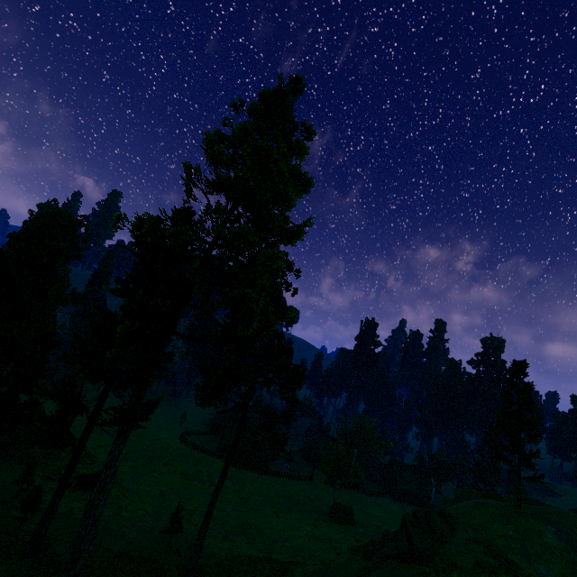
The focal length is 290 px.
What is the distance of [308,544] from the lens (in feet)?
110

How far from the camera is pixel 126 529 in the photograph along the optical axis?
30359 millimetres

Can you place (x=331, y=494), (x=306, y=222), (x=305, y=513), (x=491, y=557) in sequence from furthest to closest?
(x=331, y=494)
(x=305, y=513)
(x=491, y=557)
(x=306, y=222)

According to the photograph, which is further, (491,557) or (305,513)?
(305,513)

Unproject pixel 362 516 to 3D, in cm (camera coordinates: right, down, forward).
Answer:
(1339, 4098, 5194)

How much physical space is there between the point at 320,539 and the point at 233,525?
11.1m

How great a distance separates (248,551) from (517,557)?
25503 mm

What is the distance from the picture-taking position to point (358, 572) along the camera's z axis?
25.8m

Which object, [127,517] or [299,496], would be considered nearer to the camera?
[127,517]

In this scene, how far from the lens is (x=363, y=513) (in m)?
53.7

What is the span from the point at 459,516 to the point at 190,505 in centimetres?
3316

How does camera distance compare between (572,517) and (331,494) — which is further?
(331,494)

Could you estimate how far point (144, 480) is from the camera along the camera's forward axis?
141 feet

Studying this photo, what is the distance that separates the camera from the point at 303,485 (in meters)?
59.4

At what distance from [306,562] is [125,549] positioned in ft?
57.9

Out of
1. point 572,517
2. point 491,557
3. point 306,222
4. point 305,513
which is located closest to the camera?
point 306,222

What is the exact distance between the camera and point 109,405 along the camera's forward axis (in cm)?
7544

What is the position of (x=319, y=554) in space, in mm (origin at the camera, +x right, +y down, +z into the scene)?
(3405, 29160, 31578)

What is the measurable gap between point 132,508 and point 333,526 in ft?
88.8

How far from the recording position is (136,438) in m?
58.8

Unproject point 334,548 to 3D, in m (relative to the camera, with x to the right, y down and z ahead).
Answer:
(5.40, 30.26, 33.56)

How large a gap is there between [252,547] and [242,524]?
6.03m

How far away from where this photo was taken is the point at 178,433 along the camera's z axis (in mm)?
70250
